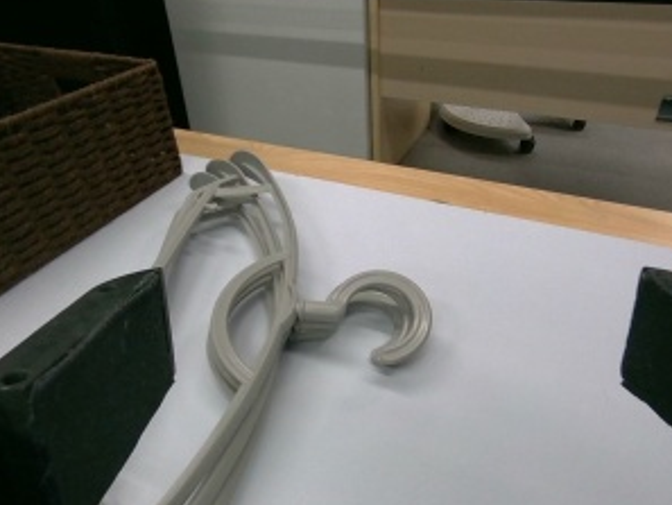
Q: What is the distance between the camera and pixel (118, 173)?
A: 18 inches
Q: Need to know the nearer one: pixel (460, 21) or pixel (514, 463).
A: Pixel (514, 463)
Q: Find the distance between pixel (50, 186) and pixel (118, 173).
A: 3 inches
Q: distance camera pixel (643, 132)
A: 76 inches
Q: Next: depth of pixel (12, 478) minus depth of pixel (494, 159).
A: -69 inches
